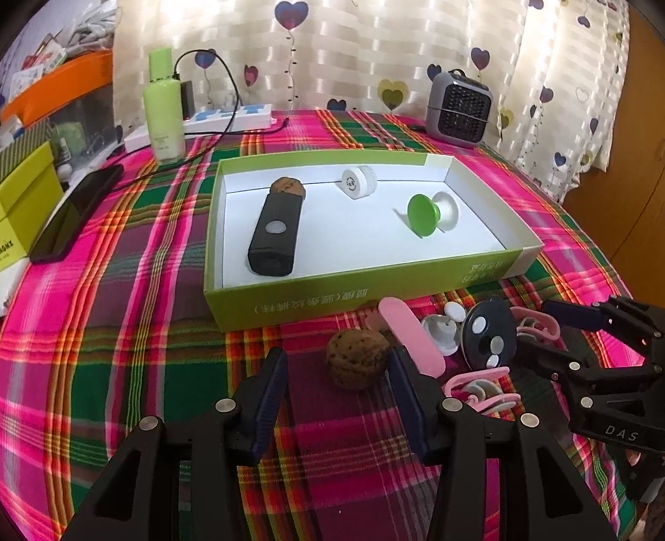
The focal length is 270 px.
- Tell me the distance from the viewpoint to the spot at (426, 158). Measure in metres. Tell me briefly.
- Measured from the camera, the spot at (426, 158) is 0.249 m away.
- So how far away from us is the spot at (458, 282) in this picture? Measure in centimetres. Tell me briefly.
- Relative to the camera, the spot at (458, 282) sits at a depth of 16.2 cm.
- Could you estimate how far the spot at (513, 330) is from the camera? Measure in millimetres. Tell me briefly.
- In camera coordinates, the spot at (513, 330) has a depth of 128 mm.
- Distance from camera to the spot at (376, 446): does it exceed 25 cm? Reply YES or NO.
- NO
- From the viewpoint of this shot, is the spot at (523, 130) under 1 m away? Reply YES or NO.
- YES
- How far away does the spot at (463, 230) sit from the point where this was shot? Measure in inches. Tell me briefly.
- The spot at (463, 230) has a depth from the camera of 8.6 in.
